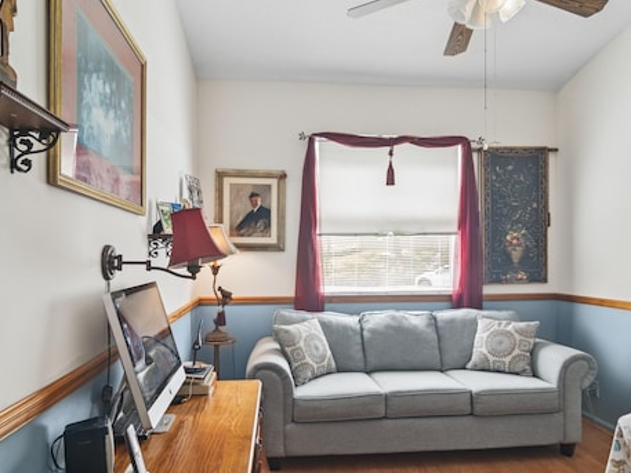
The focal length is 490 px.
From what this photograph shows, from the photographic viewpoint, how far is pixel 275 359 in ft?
9.79

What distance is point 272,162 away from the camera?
13.2 ft

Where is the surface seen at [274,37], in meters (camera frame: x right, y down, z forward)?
(-0.29, -1.39, 3.53)

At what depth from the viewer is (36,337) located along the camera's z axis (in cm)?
122

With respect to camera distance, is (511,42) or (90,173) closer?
(90,173)

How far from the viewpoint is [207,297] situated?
3.91m

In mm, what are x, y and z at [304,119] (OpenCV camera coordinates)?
(-86, -952, 4072)

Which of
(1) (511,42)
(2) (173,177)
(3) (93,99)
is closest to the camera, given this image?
(3) (93,99)

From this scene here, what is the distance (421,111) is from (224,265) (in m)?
2.07

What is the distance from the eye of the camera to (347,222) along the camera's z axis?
159 inches

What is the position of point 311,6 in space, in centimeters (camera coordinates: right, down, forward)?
(-2, -145, 319)

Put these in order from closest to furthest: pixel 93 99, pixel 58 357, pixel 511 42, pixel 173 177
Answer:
pixel 58 357 → pixel 93 99 → pixel 173 177 → pixel 511 42

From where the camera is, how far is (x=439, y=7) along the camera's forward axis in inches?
124

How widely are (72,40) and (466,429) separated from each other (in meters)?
2.84

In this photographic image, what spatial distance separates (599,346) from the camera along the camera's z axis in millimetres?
3652

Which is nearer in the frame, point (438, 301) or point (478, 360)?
point (478, 360)

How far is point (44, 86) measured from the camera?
1.30 m

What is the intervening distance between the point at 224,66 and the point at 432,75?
1637 millimetres

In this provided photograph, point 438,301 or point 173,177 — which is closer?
point 173,177

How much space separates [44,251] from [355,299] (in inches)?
116

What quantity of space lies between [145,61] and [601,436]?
3711 millimetres

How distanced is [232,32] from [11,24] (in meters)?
2.62

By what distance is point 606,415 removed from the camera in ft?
11.5
